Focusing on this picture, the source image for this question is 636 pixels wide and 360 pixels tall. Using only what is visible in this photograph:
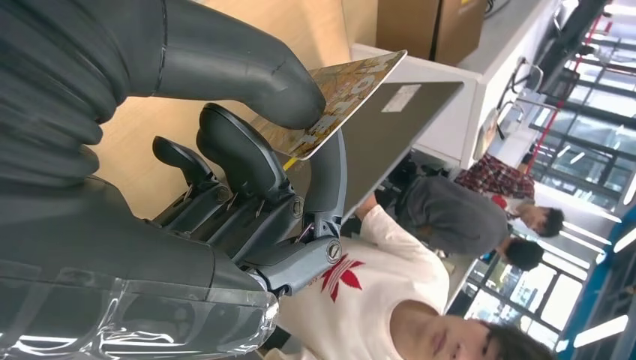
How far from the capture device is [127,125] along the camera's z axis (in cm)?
36.0

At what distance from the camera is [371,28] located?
0.63 m

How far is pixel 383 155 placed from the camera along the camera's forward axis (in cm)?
33.9

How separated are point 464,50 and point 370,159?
50.3cm

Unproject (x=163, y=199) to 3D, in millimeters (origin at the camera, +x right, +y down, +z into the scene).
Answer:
(-208, 20, 436)

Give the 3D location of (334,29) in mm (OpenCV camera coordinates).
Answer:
(29, -263, 547)

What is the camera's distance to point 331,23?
1.761 ft

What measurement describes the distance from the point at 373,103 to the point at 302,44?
5.91 inches

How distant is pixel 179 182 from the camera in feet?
1.46

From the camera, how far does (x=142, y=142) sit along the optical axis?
382 millimetres

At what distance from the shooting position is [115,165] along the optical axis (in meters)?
0.37

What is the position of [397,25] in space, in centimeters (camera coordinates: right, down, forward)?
(15.3, -30.4, 61.5)

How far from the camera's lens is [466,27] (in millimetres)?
651

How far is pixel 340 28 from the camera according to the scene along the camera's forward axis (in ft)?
1.83
